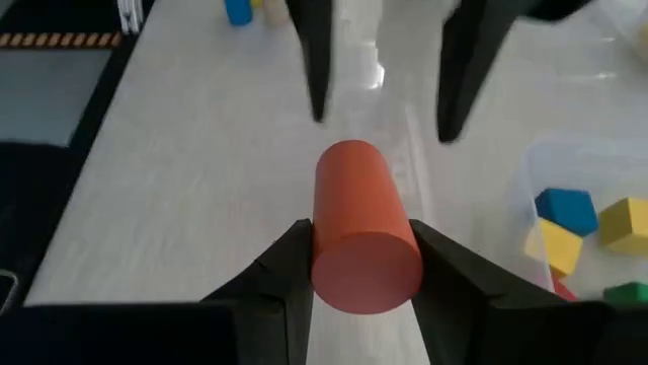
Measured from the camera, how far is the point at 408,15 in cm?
39.5

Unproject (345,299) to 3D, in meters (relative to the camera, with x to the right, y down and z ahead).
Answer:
(0.006, 0.030, 0.087)

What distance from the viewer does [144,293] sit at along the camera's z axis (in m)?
0.241

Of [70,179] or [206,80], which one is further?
[206,80]

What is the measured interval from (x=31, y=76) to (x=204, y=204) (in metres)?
0.268

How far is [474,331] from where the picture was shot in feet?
0.194

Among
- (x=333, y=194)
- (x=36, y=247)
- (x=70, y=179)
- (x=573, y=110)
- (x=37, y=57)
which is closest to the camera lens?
(x=333, y=194)

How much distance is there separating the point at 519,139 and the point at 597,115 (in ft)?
0.289

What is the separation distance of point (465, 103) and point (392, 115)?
0.203m

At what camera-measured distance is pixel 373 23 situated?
1.273ft

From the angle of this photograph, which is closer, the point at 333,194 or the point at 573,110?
the point at 333,194

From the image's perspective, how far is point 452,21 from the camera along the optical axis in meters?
0.149

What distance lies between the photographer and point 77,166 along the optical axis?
0.296 meters

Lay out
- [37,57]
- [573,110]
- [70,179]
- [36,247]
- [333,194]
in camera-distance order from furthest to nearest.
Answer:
[37,57], [573,110], [70,179], [36,247], [333,194]

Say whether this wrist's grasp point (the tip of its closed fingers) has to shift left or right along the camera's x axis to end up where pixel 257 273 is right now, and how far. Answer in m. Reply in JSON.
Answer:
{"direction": "left", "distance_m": 0.024}

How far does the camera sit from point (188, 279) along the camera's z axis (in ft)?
0.807

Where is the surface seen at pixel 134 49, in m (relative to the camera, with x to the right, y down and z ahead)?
(-0.217, -0.155, 0.376)

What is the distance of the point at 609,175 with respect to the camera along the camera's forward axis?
0.253m

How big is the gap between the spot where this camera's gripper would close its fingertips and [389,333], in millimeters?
148

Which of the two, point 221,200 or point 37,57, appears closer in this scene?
point 221,200

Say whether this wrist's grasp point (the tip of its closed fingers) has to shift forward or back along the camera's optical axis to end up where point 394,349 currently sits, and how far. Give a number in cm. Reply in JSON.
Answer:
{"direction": "forward", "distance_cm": 11.2}

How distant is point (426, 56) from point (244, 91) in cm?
20.1

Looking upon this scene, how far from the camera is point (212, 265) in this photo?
0.251 m

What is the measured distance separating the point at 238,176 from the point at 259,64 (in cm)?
14.2

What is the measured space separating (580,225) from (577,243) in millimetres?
15

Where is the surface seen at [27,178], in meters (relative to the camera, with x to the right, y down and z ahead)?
(-0.261, -0.004, 0.289)

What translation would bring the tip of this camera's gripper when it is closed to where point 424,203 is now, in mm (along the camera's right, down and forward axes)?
(74, -2, 164)
